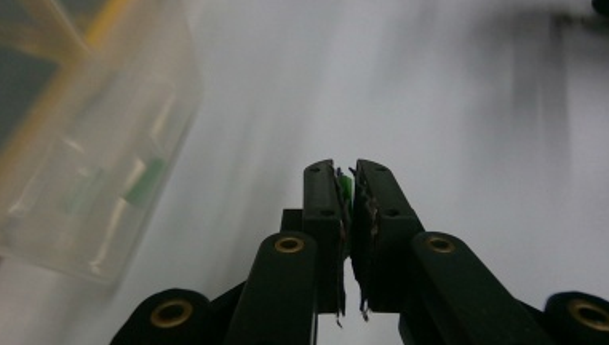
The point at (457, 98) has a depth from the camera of 9.2in.
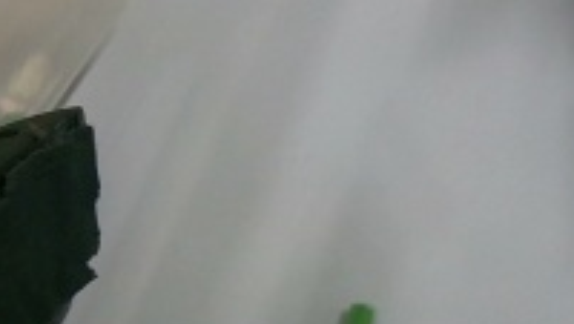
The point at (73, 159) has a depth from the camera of 3.4in.
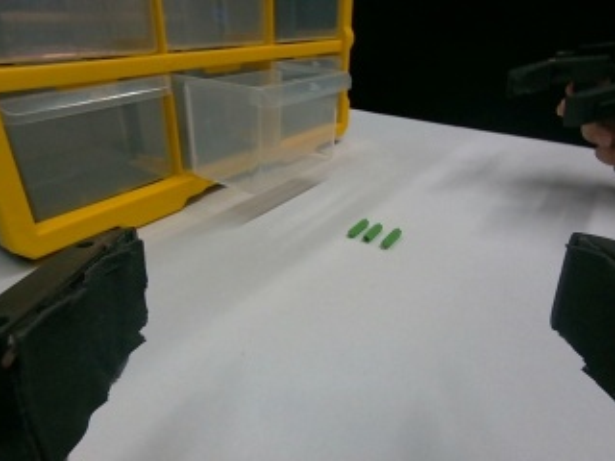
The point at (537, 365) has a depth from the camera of 8.2in.
